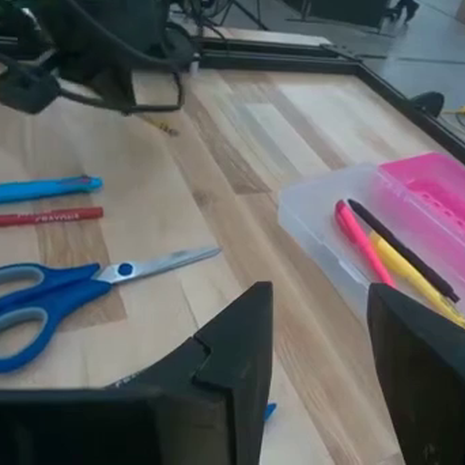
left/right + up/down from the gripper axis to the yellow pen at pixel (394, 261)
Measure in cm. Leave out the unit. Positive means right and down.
[+9.1, +11.5]
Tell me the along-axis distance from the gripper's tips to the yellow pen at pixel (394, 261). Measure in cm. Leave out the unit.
26.3
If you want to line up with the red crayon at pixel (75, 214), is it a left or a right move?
left
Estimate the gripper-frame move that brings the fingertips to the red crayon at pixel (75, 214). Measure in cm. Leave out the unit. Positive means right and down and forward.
[-17.6, +6.1, +23.8]
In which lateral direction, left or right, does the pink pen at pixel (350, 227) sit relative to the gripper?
right
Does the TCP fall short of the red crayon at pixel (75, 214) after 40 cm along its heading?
No
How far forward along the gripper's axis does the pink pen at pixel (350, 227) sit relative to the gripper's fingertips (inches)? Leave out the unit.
11.6
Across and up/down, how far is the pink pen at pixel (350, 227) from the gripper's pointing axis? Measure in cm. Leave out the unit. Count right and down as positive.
[+5.5, +9.5]
